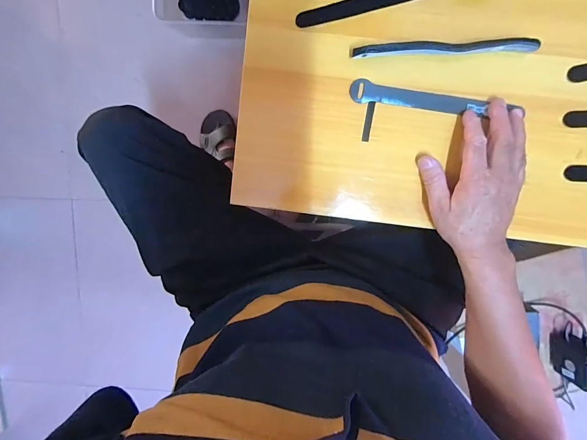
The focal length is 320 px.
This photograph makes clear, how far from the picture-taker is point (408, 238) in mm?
474

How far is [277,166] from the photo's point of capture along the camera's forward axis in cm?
37.8

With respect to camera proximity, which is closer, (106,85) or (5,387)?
(106,85)

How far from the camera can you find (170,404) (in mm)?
246

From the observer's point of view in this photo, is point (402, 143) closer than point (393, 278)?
Yes

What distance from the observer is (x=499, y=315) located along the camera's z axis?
0.35 m

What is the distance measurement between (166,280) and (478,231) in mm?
422

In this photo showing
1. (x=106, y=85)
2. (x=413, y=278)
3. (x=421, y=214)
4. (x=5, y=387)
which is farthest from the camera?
(x=5, y=387)

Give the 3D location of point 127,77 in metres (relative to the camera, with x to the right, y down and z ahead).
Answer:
(-0.463, -0.400, 0.870)

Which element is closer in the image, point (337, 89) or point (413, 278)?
point (337, 89)

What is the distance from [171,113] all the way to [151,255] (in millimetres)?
650

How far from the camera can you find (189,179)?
41.6cm

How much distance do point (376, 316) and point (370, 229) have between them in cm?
14.5

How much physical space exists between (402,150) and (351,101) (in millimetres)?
85

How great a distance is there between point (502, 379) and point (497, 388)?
12mm

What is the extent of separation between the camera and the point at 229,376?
0.948 feet

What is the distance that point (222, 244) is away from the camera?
43.9 centimetres

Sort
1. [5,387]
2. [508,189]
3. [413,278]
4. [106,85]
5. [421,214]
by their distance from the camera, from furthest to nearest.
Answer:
1. [5,387]
2. [106,85]
3. [413,278]
4. [421,214]
5. [508,189]

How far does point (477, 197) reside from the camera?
13.56 inches

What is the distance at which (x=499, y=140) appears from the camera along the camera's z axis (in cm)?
34.4

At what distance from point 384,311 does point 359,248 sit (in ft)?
0.40

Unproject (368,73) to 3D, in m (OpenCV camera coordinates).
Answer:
(0.088, -0.173, 0.371)

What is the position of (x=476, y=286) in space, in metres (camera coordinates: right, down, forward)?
(0.201, 0.072, 0.358)
